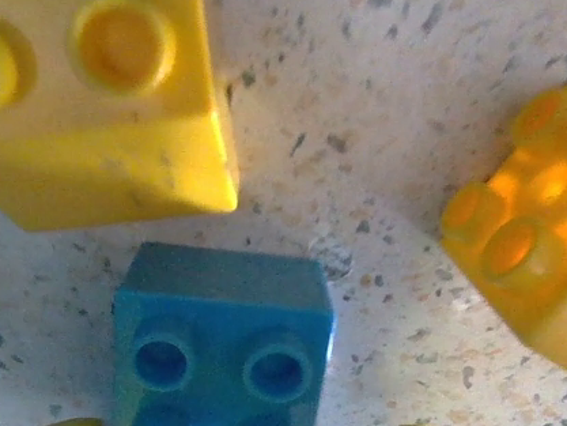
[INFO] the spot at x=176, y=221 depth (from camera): 0.09 meters
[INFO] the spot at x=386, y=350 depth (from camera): 0.10 meters
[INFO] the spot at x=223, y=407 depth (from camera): 0.07 meters
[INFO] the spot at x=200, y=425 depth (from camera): 0.08 meters
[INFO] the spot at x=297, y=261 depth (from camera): 0.09 meters
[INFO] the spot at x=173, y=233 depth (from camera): 0.09 meters
